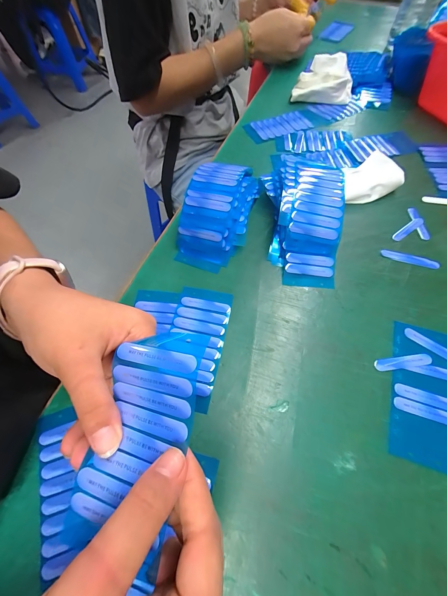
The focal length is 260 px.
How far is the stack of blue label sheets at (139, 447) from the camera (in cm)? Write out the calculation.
Edges: (198, 334), (127, 595)
Real size ≈ 14.7 cm
Size in pixels = √((198 − 127)² + (595 − 334)²) = 270 px
Distance = focal length × real size / size in pixels = 260 × 14.7 / 270 = 14.2 cm
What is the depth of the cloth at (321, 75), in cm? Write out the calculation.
Edges: (292, 90), (351, 90)
Real size ≈ 10.1 cm
Size in pixels = 351 − 292 = 59 px
Distance = focal length × real size / size in pixels = 260 × 10.1 / 59 = 44.5 cm
